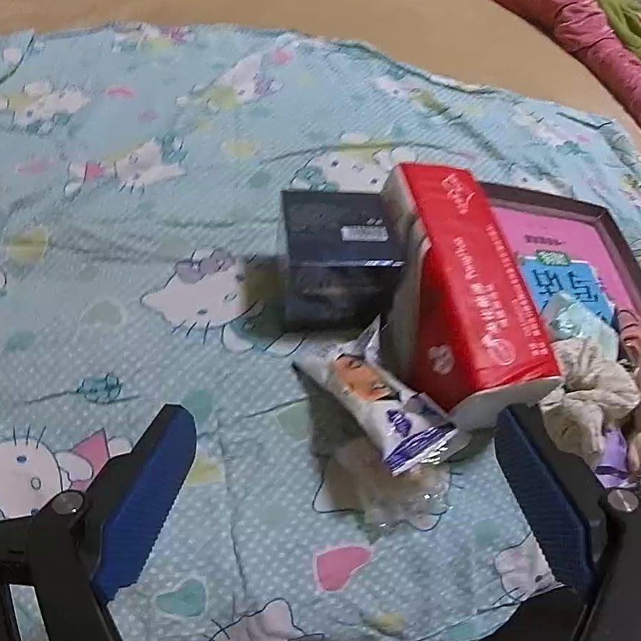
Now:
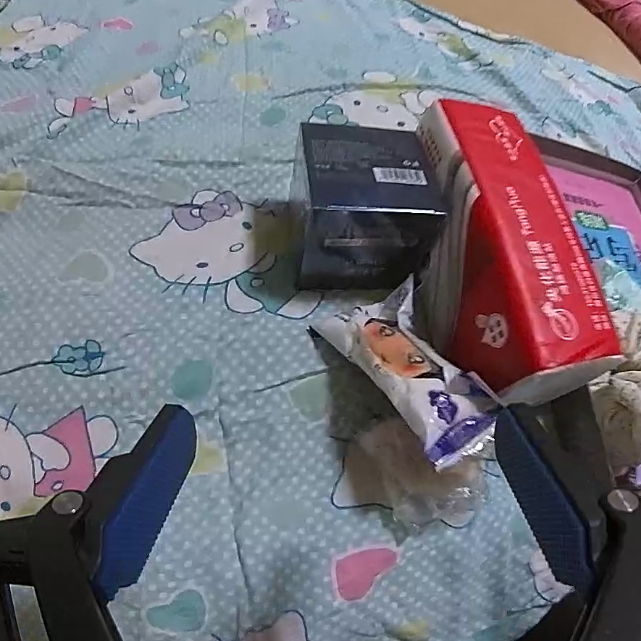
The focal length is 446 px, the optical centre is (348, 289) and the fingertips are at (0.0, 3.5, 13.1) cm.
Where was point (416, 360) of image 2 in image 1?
[378, 386]
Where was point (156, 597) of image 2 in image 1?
[163, 586]
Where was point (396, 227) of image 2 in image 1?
[366, 276]
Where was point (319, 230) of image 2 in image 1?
[298, 282]
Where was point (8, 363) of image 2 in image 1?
[38, 393]
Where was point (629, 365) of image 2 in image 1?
[579, 385]
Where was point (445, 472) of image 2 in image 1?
[403, 478]
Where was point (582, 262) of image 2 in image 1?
[523, 298]
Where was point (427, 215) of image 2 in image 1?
[387, 266]
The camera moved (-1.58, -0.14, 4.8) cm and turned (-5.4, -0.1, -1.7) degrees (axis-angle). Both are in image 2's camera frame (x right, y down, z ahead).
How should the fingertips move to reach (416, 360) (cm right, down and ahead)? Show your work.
In image 1: (378, 386)
Lens distortion: small
Without the rotation = (378, 386) rotated by (5.4, 0.1, 1.7) degrees = (376, 344)
Disparity in x = 376 − 416 = -40 px
Pixels from centre = 376 − 348 = 28 px
Depth = (focal length × move right − pixels from centre × move ahead) / disparity = (446 × (-1.58) − 28 × 4.8) / (-40) = (-704.68 − 134.4) / (-40) = -839.08 / (-40) = 21.0 cm
Right of the camera = (x − centre x) × depth / focal length = (416 − 348) × 21.0 / 446 = 3.2 cm
Down from the camera = (y − centre y) × depth / focal length = (360 − 289) × 21.0 / 446 = 3.3 cm
From the fingertips = (right, down, depth) − fingertips = (3.2, 3.3, 21.0) − (0.0, 3.5, 13.1) = (3.2, -0.2, 7.9) cm
Is that point where the fingertips would close? no
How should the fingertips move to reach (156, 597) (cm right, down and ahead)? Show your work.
In image 1: (163, 586)
Lens distortion: large, but it has little effect on this depth
Without the rotation = (163, 586) rotated by (5.4, 0.1, 1.7) degrees = (166, 523)
Disparity in y = 523 − 597 = -74 px
Pixels from centre = 523 − 289 = 234 px
Depth = (focal length × move down − pixels from centre × move ahead) / disparity = (446 × (-0.14) − 234 × 4.8) / (-74) = (-62.44 − 1123.2) / (-74) = -1185.64 / (-74) = 16.0 cm
Right of the camera ≈ -9.2 cm
Down from the camera ≈ 14.7 cm
From the fingertips = (right, down, depth) − fingertips = (-9.2, 14.7, 16.0) − (0.0, 3.5, 13.1) = (-9.2, 11.2, 2.9) cm
Is that point where the fingertips would close? no
